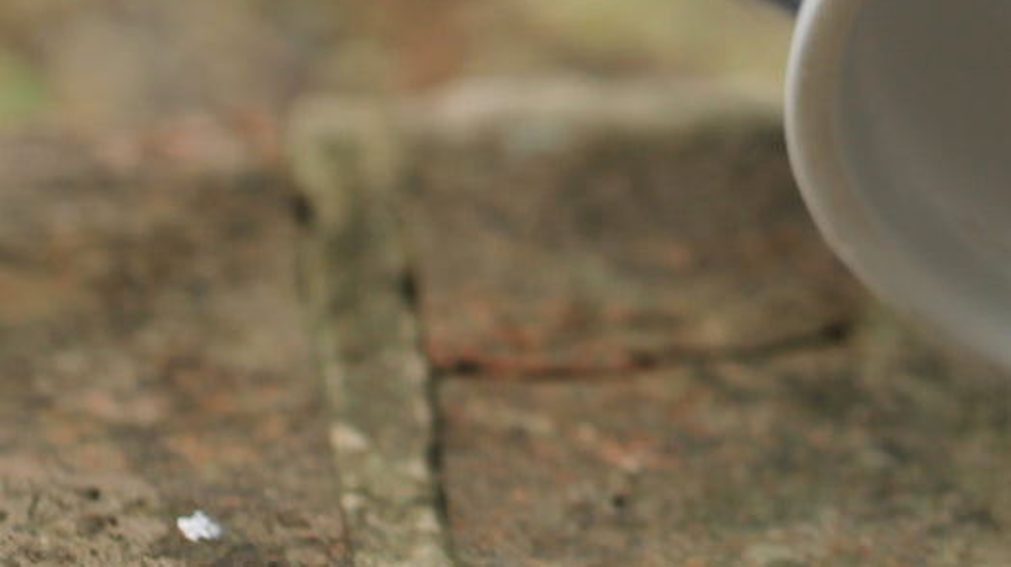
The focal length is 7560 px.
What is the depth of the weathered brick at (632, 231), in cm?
85.6
